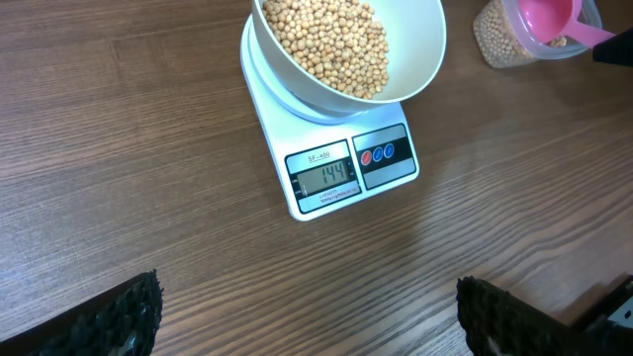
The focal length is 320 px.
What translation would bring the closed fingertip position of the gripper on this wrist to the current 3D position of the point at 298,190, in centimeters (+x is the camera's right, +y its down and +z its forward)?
(-1.7, -2.3, 19.3)

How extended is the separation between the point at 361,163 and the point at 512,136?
0.248m

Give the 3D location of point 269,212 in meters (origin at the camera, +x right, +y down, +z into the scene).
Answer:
(-0.044, 0.030, 0.294)

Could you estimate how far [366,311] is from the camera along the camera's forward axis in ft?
1.017

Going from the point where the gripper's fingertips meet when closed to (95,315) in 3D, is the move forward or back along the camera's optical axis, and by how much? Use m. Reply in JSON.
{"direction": "back", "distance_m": 0.027}

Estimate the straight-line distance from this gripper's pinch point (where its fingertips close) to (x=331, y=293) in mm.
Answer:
219

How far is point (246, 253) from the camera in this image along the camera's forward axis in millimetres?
280

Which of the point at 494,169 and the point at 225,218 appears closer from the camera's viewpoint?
the point at 225,218

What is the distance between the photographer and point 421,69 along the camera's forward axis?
274mm

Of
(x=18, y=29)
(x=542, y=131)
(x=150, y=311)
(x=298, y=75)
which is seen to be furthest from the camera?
(x=542, y=131)

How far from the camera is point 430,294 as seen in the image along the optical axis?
339 millimetres

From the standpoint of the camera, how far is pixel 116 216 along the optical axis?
251 millimetres

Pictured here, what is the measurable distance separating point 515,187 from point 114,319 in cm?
45.5

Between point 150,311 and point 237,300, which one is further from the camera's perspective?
point 237,300

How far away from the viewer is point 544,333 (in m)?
0.064

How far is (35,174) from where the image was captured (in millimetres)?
238

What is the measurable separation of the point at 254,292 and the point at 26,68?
25.4 centimetres

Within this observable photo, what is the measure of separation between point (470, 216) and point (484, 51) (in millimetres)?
225

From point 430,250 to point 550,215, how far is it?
0.208 m

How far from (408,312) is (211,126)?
0.876 ft

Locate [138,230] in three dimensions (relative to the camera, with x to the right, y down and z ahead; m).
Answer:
(-0.143, 0.042, 0.255)

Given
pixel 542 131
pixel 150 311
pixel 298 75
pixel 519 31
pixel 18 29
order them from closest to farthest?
1. pixel 150 311
2. pixel 298 75
3. pixel 18 29
4. pixel 519 31
5. pixel 542 131

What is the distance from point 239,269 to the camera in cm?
27.6

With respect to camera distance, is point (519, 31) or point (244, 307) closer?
point (244, 307)

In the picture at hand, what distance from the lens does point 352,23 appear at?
0.986ft

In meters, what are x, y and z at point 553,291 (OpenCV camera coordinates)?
(0.302, 0.144, 0.407)

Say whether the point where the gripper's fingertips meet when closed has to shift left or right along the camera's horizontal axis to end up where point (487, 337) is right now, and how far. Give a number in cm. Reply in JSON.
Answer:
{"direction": "right", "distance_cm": 4.6}
